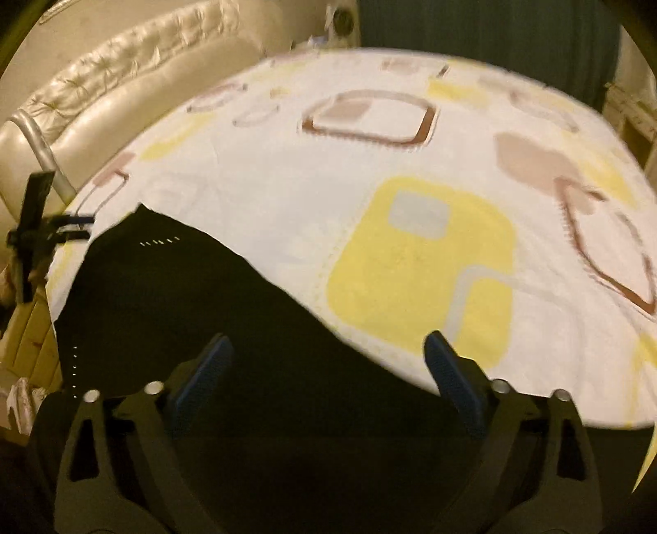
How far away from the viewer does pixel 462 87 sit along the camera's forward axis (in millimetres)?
534

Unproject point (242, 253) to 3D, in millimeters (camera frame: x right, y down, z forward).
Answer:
(-96, -14, 269)

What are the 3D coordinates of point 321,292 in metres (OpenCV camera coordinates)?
(-0.007, 0.023, 0.230)

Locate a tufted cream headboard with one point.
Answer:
(136, 82)

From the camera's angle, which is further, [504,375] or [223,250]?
[223,250]

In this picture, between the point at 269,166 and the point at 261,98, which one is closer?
the point at 269,166

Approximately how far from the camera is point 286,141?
0.41m

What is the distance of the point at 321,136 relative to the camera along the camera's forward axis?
39.7 centimetres

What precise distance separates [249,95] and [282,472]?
2.977ft

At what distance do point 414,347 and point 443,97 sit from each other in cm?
60.4

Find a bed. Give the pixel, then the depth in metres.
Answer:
(410, 173), 0.311 metres

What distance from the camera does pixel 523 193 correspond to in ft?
0.87

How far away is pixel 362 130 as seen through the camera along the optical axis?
1.293 ft

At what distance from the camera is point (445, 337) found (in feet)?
0.62

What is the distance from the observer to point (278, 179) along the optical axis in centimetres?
33.9

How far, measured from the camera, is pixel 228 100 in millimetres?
680

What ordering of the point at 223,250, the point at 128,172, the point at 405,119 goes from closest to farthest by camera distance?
the point at 223,250
the point at 405,119
the point at 128,172

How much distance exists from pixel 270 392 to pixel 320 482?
0.08 meters
